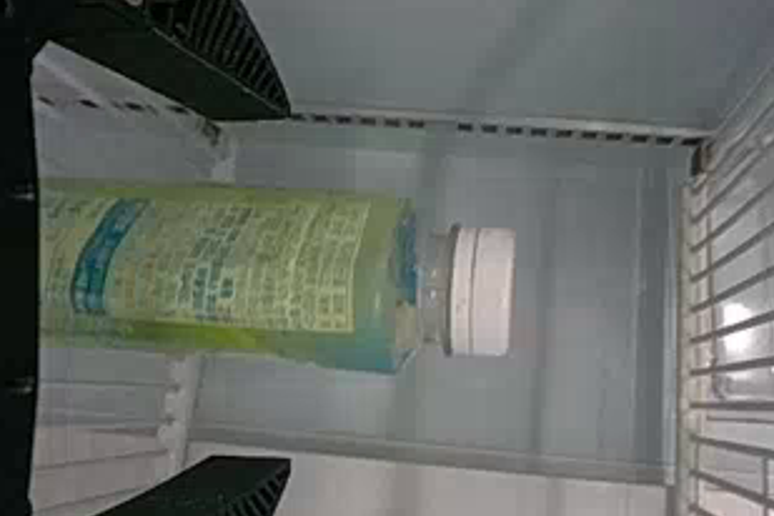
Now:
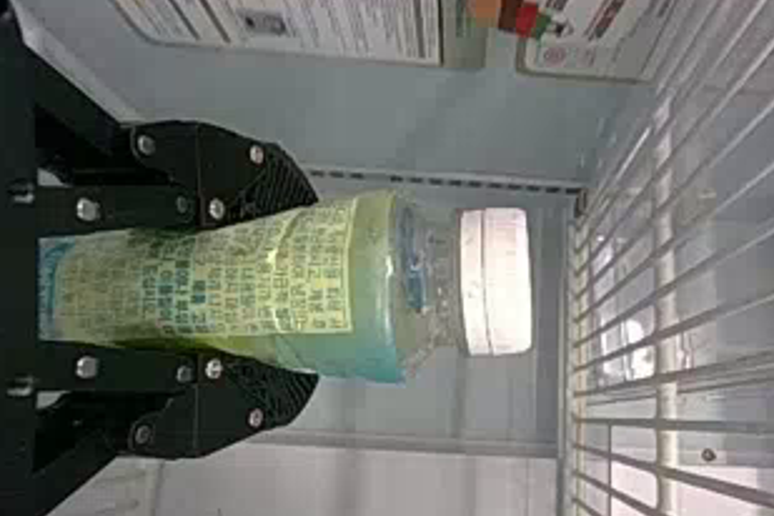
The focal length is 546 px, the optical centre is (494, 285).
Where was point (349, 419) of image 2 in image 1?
[397, 422]
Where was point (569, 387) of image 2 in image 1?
[684, 394]
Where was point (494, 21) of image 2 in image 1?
out of view
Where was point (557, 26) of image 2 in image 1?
out of view
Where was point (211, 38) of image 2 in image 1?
out of view
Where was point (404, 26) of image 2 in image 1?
out of view
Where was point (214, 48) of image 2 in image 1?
out of view
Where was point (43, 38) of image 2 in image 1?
out of view
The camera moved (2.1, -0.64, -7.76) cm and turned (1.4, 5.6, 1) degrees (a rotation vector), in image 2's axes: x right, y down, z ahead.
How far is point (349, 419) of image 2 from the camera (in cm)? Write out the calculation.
Same point in image 1: (397, 422)
Lens distortion: small
Corrected for the turn = (397, 422) rotated by (-1.4, -5.6, -1) degrees = (343, 442)
Disparity in y = 442 - 419 = 23 px
Pixels from centre = 442 - 285 = 157 px
Depth = (focal length × move down - pixels from centre × move ahead) / disparity = (546 × (-0.64) - 157 × (-7.76)) / 23 = (-349.44 - (-1218.32)) / 23 = 868.88 / 23 = 37.8 cm
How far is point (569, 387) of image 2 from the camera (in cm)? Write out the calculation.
Same point in image 1: (684, 394)
Lens distortion: small
Corrected for the turn = (684, 394) rotated by (-1.4, -5.6, -1) degrees = (629, 402)
Disparity in x = 629 - 569 = 60 px
Pixels from centre = 629 - 494 = 135 px
Depth = (focal length × move right - pixels from centre × move ahead) / disparity = (546 × 2.1 - 135 × (-7.76)) / 60 = (1146.6 - (-1047.6)) / 60 = 2194.2 / 60 = 36.6 cm
